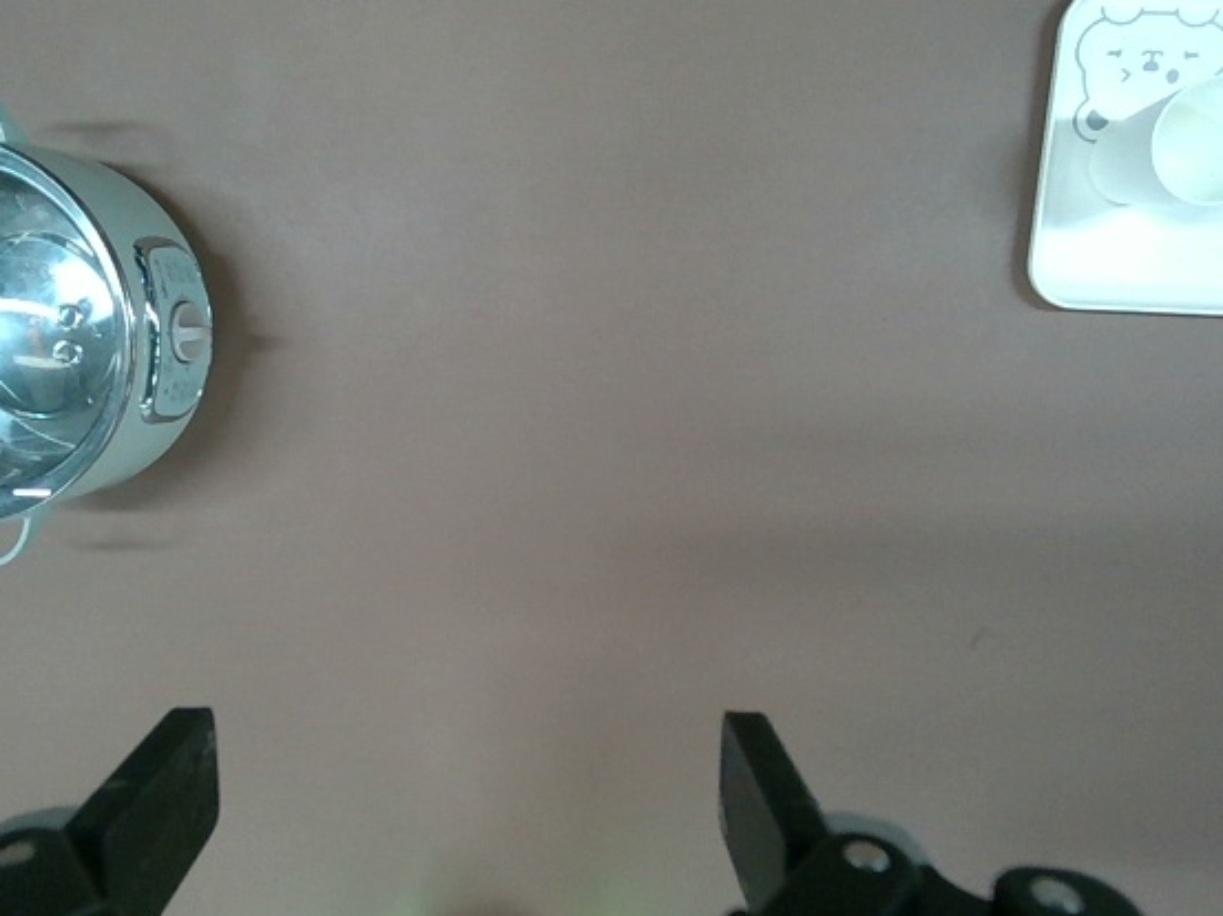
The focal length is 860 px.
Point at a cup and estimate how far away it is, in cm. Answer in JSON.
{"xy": [1162, 158], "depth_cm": 52.0}
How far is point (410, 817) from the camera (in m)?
0.700
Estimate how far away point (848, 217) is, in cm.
61.5
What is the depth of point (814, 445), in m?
0.640
